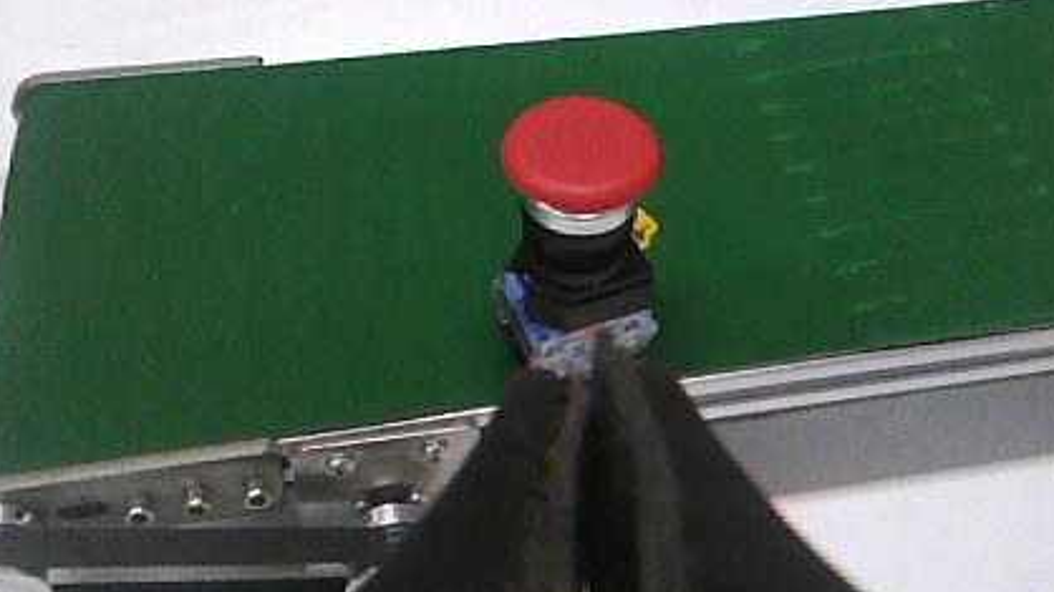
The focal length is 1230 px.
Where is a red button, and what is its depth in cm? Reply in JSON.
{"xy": [581, 154], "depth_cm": 29.1}
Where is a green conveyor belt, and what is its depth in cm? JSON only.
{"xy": [245, 250], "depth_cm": 36.4}
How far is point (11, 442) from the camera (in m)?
0.313
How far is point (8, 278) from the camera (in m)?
0.352
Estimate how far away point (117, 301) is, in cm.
34.8
